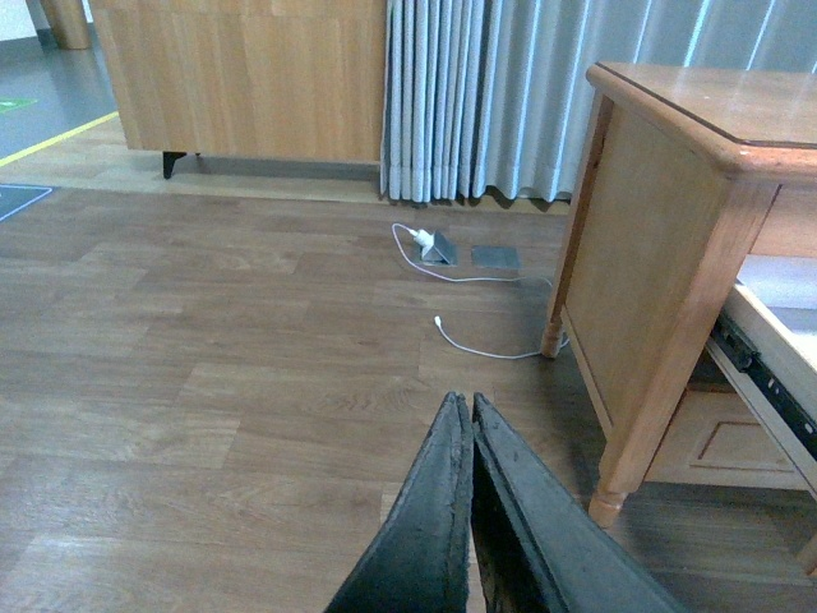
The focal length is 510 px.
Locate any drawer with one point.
[781, 344]
